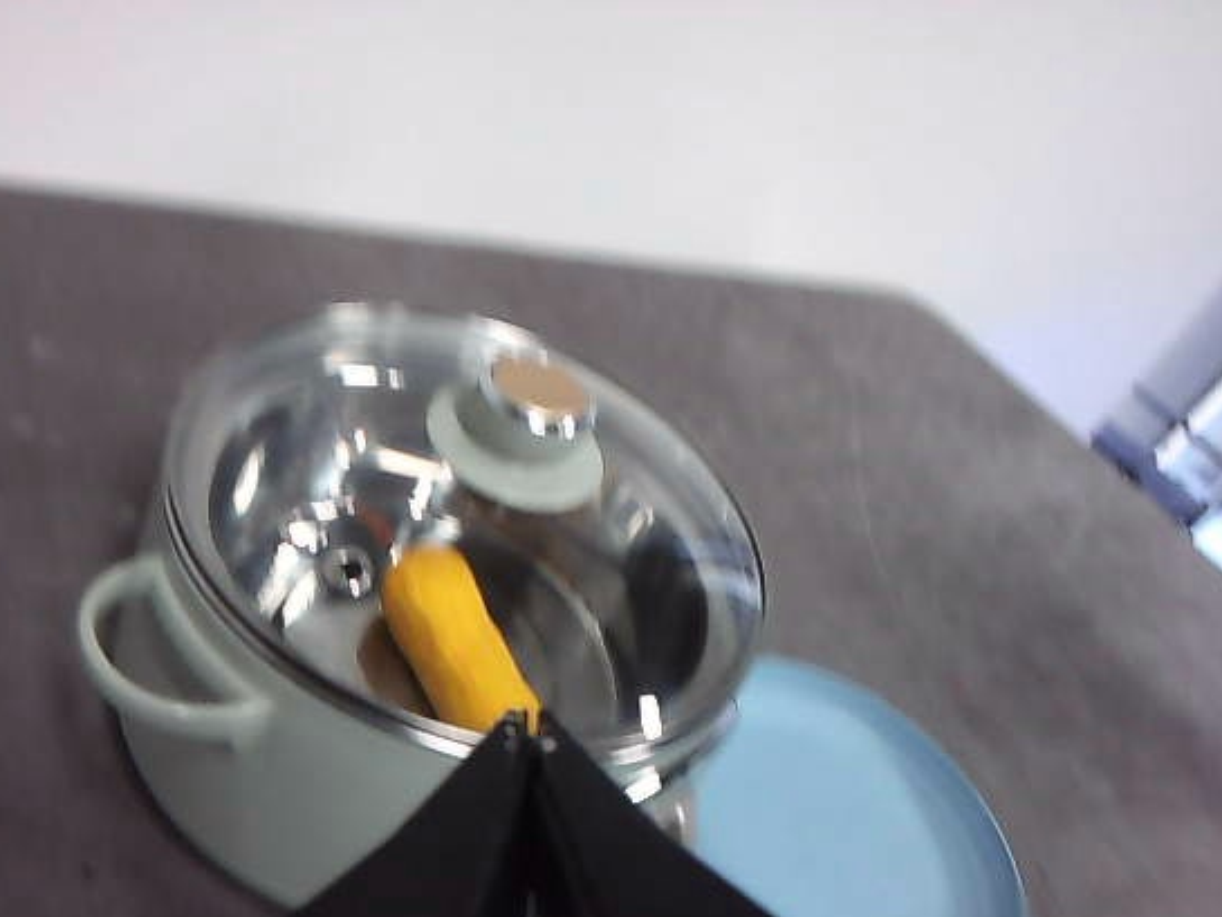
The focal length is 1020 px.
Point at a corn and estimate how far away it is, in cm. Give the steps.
Location: (451, 637)
Edge pixels: (409, 667), (494, 623)
Size in pixels = sqrt((494 - 409)^2 + (667 - 623)^2) = 96 px
Real size: about 4.0 cm
Depth = focal length * real size / size in pixels = 1020 * 4.0 / 96 = 42.5 cm
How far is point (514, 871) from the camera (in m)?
0.110
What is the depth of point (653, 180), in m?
0.929
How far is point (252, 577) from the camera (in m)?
0.423
